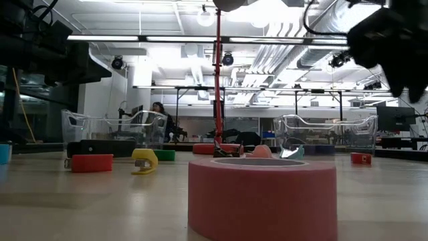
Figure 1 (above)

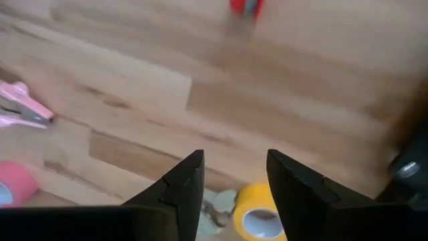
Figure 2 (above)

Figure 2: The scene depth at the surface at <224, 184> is 24 cm.
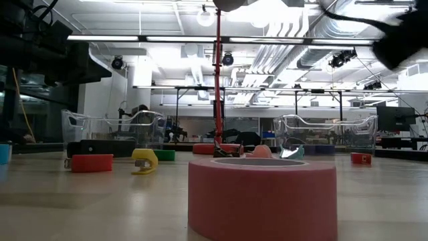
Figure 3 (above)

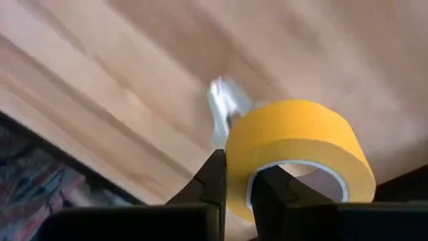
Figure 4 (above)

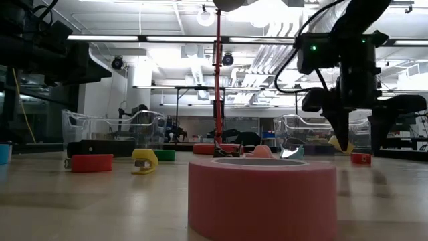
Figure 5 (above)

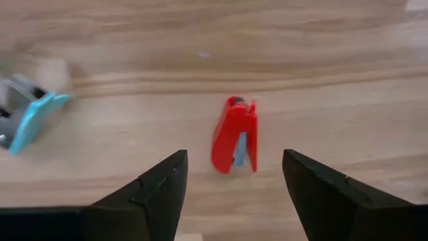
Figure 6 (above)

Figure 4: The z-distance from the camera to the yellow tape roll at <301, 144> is 8 cm.
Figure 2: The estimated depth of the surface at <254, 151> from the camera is 21 cm.
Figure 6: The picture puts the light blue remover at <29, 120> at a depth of 10 cm.
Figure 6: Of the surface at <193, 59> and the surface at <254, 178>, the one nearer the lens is the surface at <193, 59>.
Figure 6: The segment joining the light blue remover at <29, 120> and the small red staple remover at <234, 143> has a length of 10 cm.
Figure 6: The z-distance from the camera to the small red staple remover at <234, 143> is 12 cm.
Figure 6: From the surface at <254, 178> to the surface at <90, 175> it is 11 cm.
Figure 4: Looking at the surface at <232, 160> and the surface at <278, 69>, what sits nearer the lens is the surface at <232, 160>.
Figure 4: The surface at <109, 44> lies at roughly 18 cm from the camera.
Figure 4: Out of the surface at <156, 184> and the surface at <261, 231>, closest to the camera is the surface at <261, 231>.
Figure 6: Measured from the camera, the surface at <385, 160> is 13 cm away.
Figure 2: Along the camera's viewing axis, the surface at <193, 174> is 8 cm out.
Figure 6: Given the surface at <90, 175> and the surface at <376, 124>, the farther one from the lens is the surface at <90, 175>.
